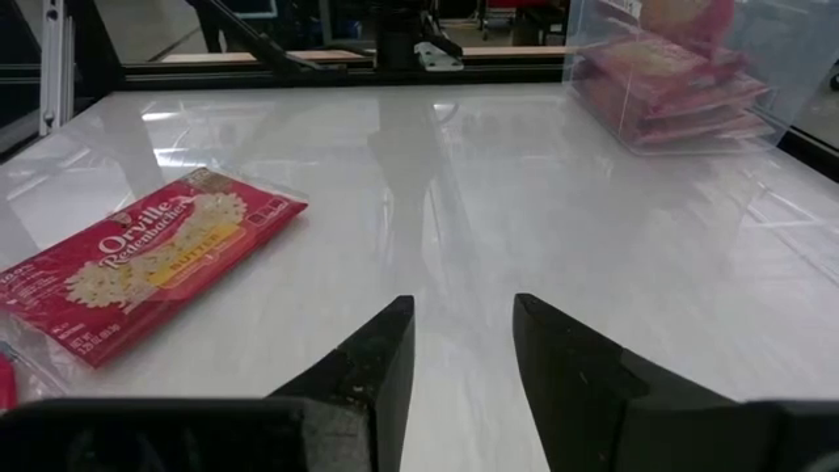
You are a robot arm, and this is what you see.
[request] How far is it from the fingertips to the popcorn bag at column 106, row 286, in centimetres? Answer in a sentence.
[reply] The gap is 22.4 cm.
